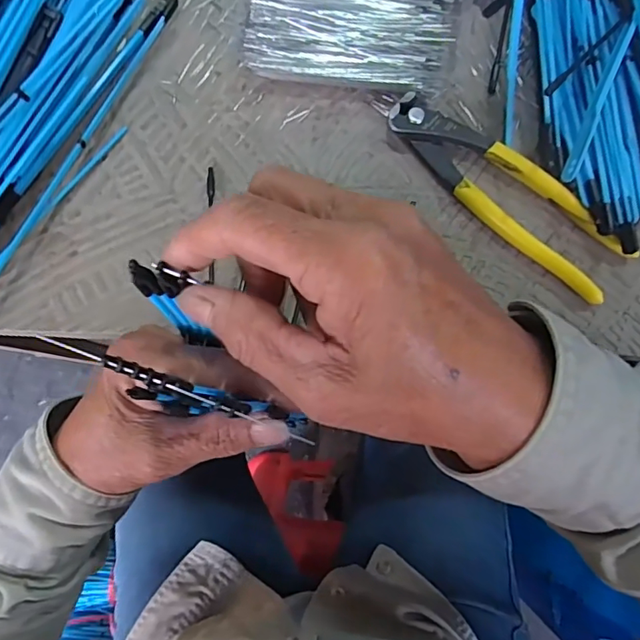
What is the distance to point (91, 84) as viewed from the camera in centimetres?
32.0

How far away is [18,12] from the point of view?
0.29 metres

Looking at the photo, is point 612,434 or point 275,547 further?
point 275,547

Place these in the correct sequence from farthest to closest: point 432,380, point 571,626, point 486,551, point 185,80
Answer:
1. point 571,626
2. point 486,551
3. point 185,80
4. point 432,380

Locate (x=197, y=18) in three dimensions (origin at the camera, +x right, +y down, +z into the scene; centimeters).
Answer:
(-8.3, -20.4, 34.4)

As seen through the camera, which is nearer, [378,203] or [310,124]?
[378,203]

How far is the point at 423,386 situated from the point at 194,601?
1.351ft

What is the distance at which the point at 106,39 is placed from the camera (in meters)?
0.32

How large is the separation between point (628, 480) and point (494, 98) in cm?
25.3

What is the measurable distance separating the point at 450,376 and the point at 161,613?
0.43 metres

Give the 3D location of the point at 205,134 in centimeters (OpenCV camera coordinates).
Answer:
(-7.3, -12.0, 32.7)

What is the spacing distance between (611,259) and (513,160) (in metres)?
0.08

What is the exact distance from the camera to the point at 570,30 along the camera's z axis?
0.31 metres

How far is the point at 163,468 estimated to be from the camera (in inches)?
8.50

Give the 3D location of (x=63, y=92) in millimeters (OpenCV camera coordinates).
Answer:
(-156, -139, 312)

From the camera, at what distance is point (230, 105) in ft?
1.08

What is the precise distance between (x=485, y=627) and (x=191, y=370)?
400 mm

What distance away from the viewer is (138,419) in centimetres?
22.1

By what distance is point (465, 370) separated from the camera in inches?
5.76

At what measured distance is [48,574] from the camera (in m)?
0.25

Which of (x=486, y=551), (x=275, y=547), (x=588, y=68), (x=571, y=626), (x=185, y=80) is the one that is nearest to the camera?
(x=588, y=68)

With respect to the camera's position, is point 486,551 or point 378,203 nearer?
point 378,203

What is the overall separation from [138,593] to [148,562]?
0.090 ft
